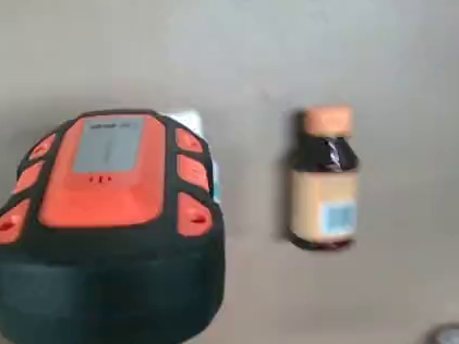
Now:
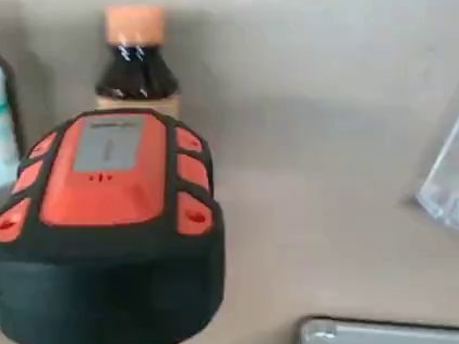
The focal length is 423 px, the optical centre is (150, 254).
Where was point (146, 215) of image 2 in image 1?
moved
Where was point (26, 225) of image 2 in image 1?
on the gripper
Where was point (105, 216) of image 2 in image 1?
moved
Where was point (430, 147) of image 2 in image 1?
out of view
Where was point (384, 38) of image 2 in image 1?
out of view
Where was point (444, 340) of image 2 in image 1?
out of view
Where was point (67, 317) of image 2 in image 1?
on the gripper
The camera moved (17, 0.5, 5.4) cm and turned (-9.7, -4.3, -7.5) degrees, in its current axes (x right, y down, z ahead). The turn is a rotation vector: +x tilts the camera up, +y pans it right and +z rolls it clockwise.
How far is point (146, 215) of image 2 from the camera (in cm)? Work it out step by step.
Match in image 1: it moved, so can't triangulate
Estimated depth ≈ 9.2 cm
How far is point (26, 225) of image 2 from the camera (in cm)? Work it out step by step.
Match in image 1: it moves with the camera, so can't triangulate
Estimated depth ≈ 9.1 cm
